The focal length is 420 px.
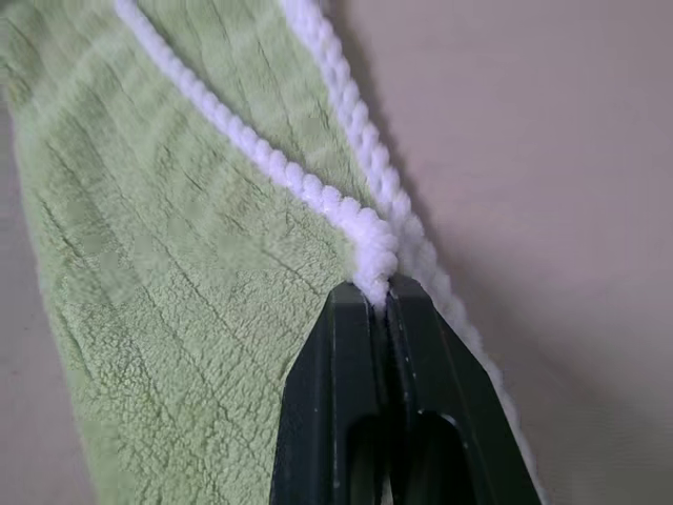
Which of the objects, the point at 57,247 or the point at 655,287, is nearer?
the point at 655,287

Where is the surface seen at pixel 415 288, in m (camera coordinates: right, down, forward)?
(0.016, 0.007, 0.080)

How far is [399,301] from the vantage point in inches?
2.96

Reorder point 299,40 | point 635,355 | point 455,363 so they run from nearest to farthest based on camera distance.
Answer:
point 455,363
point 635,355
point 299,40

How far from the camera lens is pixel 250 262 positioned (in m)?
0.11

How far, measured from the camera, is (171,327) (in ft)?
0.37

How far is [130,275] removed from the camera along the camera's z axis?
4.88 inches

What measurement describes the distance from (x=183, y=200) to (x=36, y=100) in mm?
95

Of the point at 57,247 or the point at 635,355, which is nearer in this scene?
the point at 635,355

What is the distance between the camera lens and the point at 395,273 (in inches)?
3.51

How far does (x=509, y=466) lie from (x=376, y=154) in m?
0.08

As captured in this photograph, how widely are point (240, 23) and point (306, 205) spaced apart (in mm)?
77

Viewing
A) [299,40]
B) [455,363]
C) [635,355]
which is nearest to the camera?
[455,363]

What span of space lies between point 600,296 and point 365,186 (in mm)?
64

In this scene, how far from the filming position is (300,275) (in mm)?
107

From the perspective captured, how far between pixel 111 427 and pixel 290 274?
0.06m

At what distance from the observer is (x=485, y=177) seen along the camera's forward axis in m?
0.11

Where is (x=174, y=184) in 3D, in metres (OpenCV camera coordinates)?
(-0.050, -0.021, 0.131)

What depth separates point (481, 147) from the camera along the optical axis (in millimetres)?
117

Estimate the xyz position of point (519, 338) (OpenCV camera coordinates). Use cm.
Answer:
(4.7, 2.1, 10.2)

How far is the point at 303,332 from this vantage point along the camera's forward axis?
102mm

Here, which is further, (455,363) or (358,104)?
(358,104)

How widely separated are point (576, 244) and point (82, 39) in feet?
0.64
